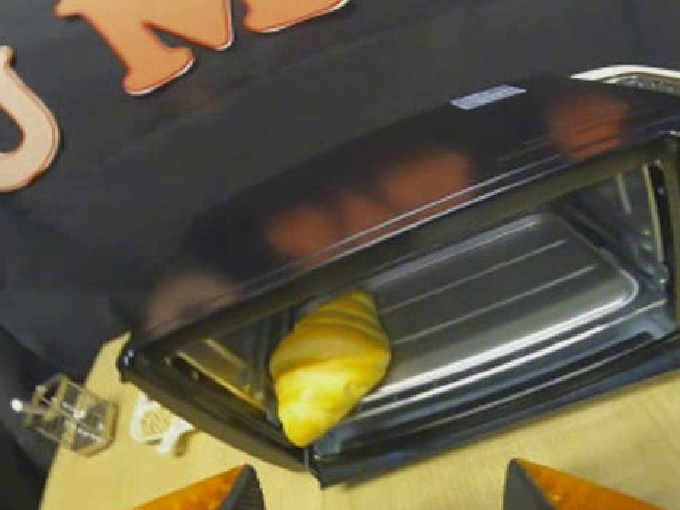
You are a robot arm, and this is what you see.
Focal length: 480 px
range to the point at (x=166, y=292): 29.7 cm
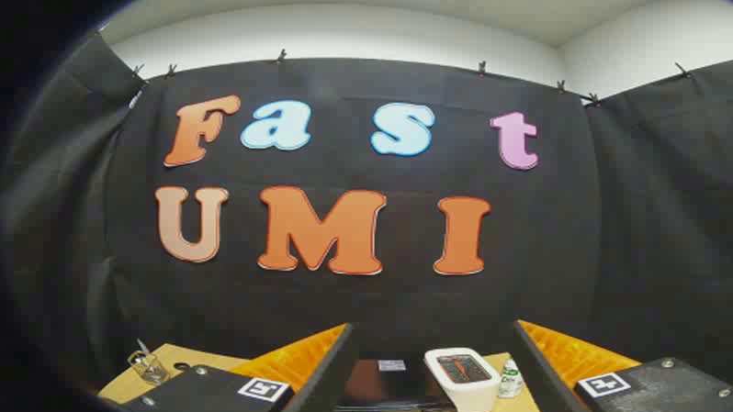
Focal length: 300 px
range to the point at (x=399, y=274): 85.7 cm
